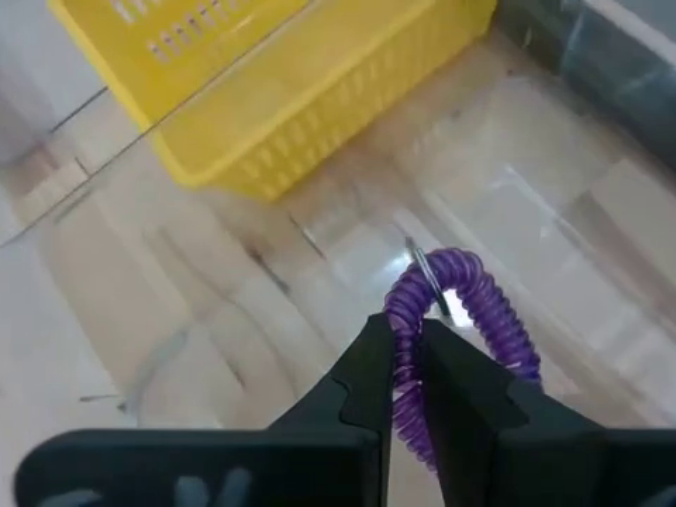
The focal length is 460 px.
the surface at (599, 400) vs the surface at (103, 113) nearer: The surface at (599, 400)
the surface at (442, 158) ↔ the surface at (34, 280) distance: 7.5 inches
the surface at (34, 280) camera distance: 8.4 inches
